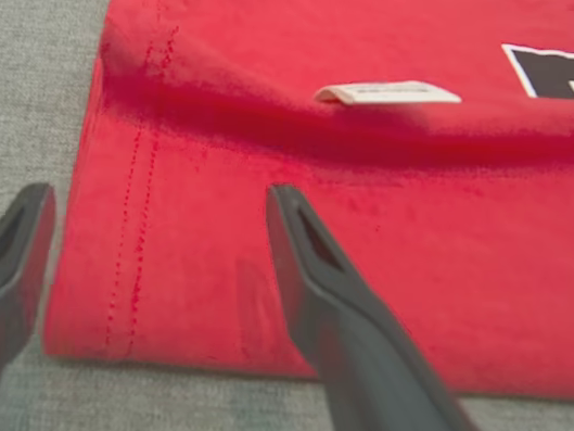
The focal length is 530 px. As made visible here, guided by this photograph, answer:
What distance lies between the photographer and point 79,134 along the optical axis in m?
0.138

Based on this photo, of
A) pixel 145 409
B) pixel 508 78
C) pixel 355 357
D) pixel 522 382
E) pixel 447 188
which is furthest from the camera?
pixel 508 78

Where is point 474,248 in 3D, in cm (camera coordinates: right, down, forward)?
(4.6, 0.8, 15.1)

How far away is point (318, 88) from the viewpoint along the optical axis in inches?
6.64

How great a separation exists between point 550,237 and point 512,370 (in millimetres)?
42

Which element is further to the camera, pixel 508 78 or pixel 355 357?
pixel 508 78

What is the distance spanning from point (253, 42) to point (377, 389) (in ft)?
0.420

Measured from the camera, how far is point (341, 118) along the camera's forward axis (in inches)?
6.01

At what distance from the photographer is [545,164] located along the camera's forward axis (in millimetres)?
173

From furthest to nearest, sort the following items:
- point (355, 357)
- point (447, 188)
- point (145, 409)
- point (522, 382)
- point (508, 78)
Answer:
point (508, 78)
point (447, 188)
point (522, 382)
point (145, 409)
point (355, 357)

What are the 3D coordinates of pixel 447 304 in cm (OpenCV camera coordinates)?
(3.6, 2.0, 13.9)

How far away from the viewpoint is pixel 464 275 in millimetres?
145

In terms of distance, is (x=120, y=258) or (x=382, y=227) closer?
(x=120, y=258)

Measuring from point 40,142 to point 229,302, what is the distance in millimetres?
66

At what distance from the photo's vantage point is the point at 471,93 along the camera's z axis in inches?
7.33

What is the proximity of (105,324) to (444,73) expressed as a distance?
0.140 m

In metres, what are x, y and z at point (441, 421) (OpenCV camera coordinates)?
(0.018, 0.024, 0.072)

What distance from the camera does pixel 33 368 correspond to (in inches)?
4.09

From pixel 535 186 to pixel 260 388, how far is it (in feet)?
0.327

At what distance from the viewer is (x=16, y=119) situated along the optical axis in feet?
0.437

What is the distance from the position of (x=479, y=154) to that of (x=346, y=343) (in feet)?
0.337

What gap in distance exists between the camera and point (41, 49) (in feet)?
0.492

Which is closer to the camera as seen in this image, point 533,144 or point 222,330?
point 222,330
